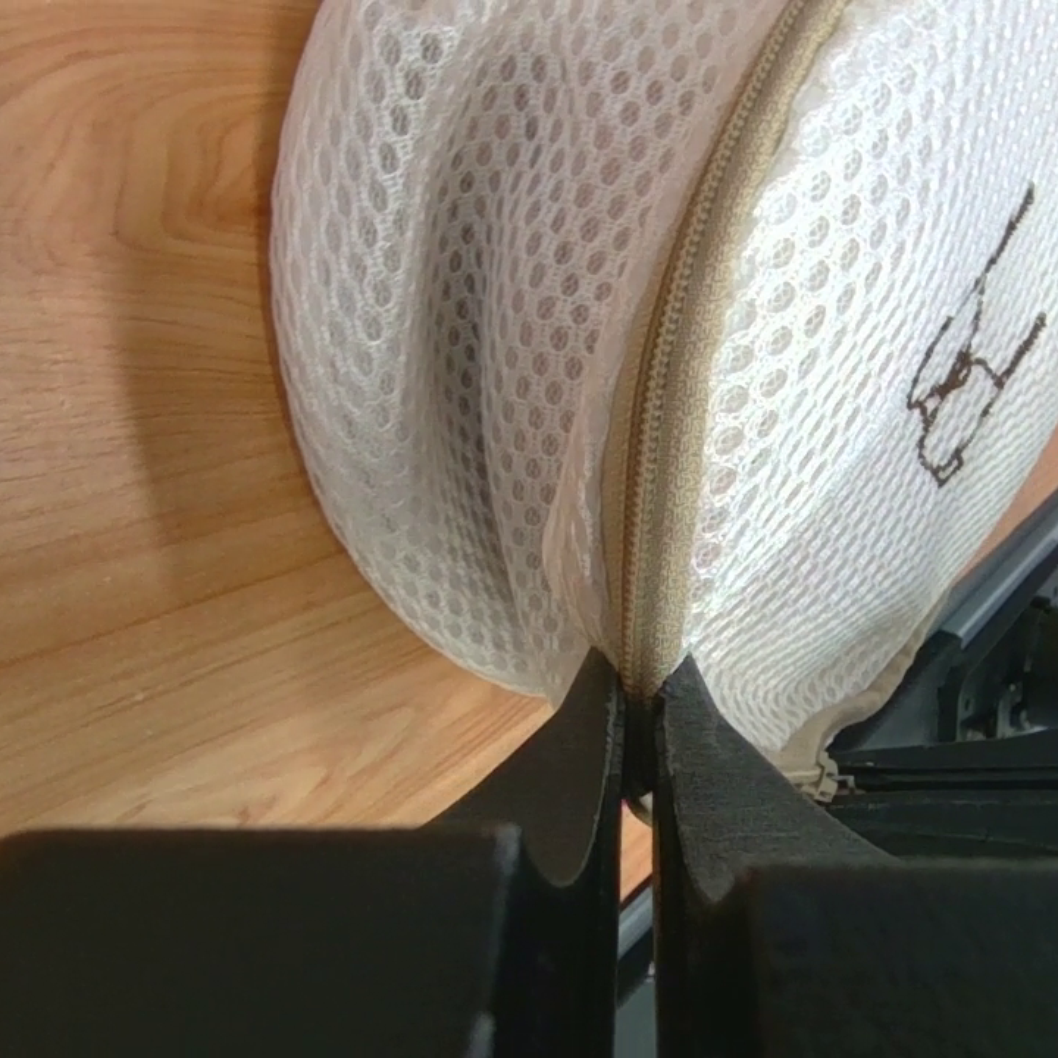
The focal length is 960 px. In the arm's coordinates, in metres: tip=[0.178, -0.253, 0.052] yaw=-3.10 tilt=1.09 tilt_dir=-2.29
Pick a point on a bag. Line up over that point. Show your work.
Bag: pixel (700, 240)
Going straight down, the gripper lands at: (437, 610)
Gap right in the picture ≈ -0.018 m (measured parallel to the ground, though from here the point appears right of the landing spot)
Gap up in the picture ≈ 0.060 m
Picture right, in the arm's axes = (cos(yaw), sin(yaw)) = (cos(-3.10), sin(-3.10)) = (-0.999, -0.042)
Picture up, in the arm's axes = (-sin(yaw), cos(yaw)) = (0.042, -0.999)
Move = gap right × picture right + gap up × picture up = -0.018 × (-0.999, -0.042) + 0.060 × (0.042, -0.999) = (0.021, -0.059) m
Goal = tip + move = (0.178, -0.253) + (0.021, -0.059) = (0.199, -0.312) m
Distance to move = √(0.021² + (-0.059)²) = 0.063 m
Lined up to begin with (within 0.02 m)? 0.063 ≥ 0.02, so no
